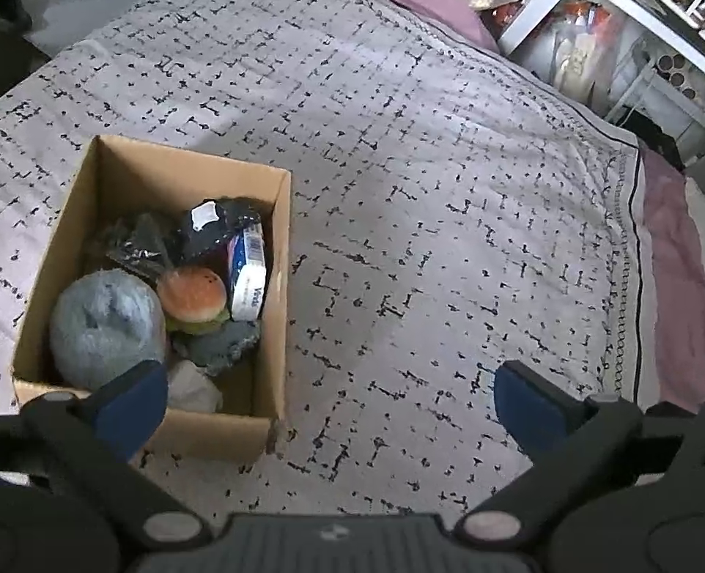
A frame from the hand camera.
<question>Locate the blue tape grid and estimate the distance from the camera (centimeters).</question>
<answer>Not found.</answer>
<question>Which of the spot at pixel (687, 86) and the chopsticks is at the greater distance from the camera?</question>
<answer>Chopsticks not visible.</answer>
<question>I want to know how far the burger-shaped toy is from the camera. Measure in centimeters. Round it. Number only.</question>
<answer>37</answer>
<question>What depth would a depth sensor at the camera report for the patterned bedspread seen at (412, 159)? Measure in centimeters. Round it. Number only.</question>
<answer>58</answer>
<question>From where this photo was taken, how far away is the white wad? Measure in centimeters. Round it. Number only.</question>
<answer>33</answer>
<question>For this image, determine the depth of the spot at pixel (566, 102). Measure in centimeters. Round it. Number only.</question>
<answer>82</answer>
